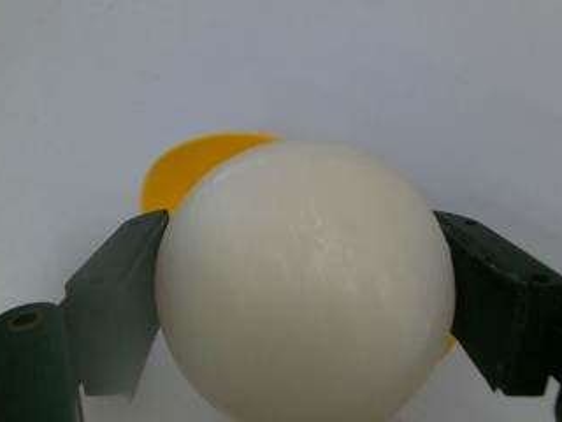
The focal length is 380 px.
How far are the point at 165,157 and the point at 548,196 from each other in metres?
0.182

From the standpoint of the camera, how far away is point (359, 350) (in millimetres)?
69

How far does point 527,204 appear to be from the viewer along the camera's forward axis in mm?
190

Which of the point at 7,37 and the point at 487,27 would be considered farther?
the point at 7,37

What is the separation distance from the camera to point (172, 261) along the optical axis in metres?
0.078

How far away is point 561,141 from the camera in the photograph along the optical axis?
20.1 centimetres

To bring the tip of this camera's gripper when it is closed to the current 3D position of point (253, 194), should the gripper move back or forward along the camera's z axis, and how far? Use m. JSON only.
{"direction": "back", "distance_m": 0.036}

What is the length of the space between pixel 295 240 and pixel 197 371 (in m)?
0.033

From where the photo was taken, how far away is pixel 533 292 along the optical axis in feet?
0.221

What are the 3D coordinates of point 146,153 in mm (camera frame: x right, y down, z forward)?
(-82, -35, 229)

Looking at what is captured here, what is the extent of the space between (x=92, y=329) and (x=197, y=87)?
20.8 centimetres

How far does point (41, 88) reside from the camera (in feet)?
0.867

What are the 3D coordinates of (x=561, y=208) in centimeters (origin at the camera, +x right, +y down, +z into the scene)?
(13.4, -0.1, 18.8)

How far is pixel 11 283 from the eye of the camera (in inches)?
8.00

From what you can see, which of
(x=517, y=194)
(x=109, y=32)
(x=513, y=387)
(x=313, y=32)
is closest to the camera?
(x=513, y=387)

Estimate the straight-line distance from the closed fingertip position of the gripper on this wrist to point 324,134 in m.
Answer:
0.119

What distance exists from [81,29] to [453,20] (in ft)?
0.875

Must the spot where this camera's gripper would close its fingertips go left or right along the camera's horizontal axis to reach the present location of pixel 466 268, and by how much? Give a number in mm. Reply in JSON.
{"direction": "right", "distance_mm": 35}

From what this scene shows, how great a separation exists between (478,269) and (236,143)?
0.354 ft

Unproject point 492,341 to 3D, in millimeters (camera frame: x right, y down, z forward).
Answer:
(41, 25, 75)

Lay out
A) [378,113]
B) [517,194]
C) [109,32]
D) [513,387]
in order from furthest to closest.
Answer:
[109,32] → [378,113] → [517,194] → [513,387]

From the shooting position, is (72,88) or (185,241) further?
(72,88)

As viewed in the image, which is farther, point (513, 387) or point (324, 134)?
point (324, 134)

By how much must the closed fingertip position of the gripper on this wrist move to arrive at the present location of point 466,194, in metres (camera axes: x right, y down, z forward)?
(0.089, -0.015, 0.083)

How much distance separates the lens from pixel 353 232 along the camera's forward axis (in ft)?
0.242

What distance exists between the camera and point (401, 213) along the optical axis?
8.0cm
